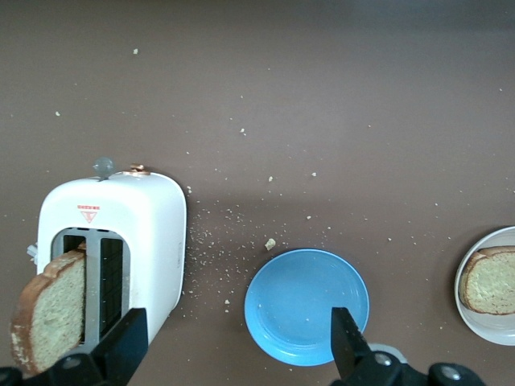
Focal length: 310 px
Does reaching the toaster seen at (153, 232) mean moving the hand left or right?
Left.

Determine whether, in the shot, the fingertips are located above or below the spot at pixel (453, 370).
Above.

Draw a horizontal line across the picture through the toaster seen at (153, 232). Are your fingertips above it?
No.

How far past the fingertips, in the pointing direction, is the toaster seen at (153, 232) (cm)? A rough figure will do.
19 centimetres.

